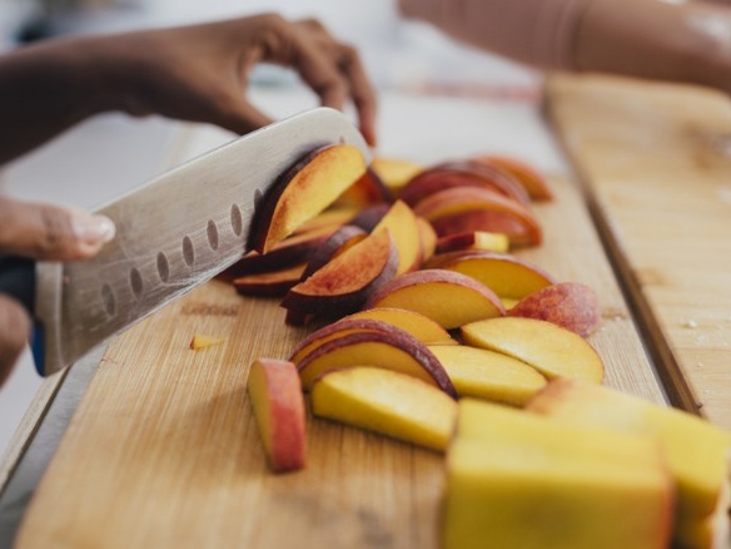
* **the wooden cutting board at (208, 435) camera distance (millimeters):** 608
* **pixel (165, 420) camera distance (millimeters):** 619
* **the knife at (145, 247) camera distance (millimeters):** 621
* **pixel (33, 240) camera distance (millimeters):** 525
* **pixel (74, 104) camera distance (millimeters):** 848
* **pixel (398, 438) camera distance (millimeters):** 598
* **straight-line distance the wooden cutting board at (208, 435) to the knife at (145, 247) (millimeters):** 94
